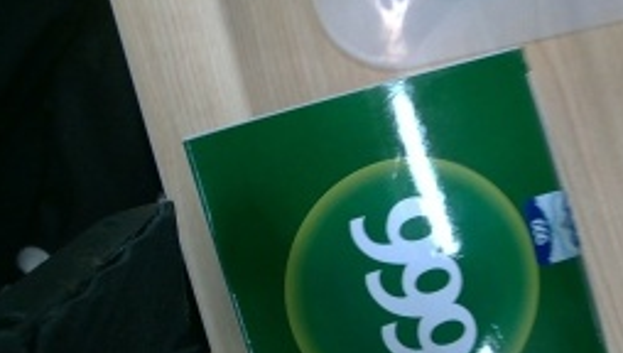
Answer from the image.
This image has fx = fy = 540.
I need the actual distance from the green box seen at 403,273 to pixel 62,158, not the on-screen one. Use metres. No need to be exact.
About 0.22 m apart.
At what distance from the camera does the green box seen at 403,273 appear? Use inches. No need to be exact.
Close to 4 in.
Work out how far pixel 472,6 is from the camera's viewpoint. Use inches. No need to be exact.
That's 8 in.
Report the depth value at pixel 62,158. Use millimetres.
I'd estimate 276 mm.
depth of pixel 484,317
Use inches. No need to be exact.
Roughly 4 in.
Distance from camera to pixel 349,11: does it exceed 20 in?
no
